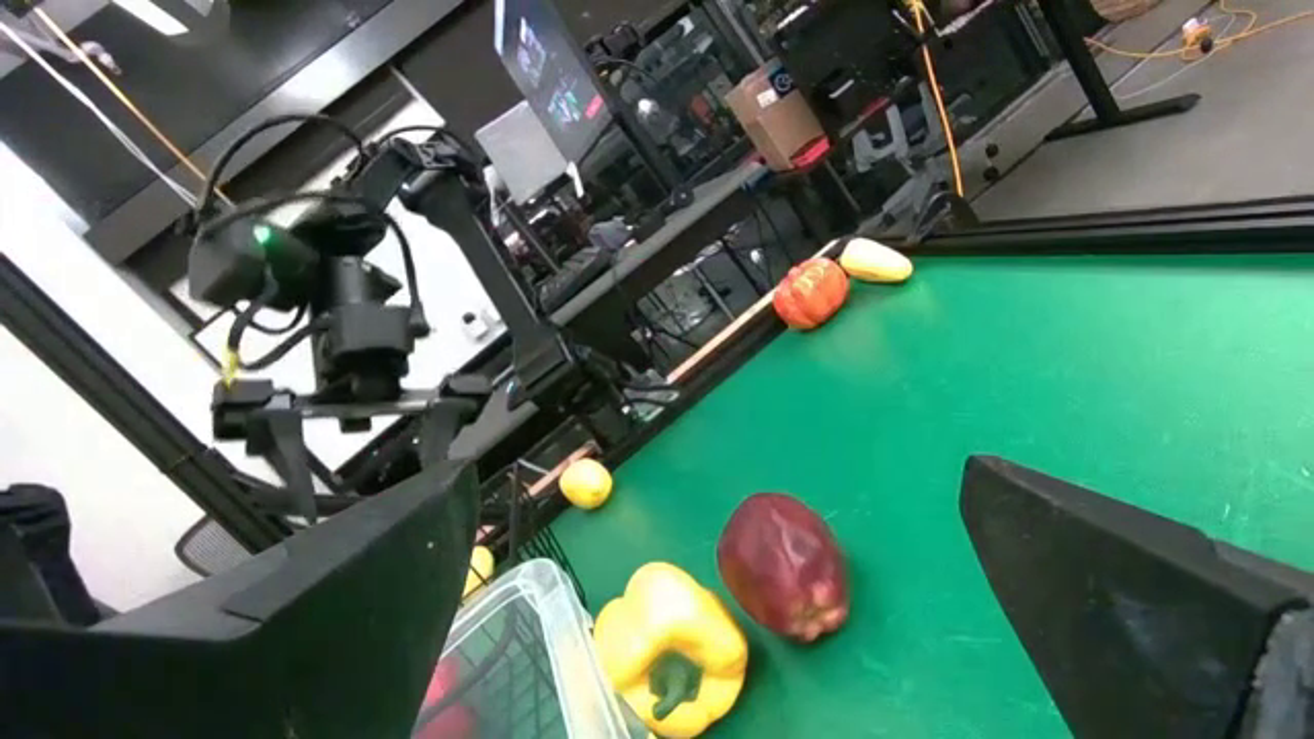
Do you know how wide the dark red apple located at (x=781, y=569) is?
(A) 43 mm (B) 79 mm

(B) 79 mm

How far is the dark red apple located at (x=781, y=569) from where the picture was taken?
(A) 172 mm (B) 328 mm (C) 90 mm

(B) 328 mm

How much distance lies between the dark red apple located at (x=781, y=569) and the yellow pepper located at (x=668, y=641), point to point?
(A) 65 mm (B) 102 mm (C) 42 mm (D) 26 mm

(A) 65 mm

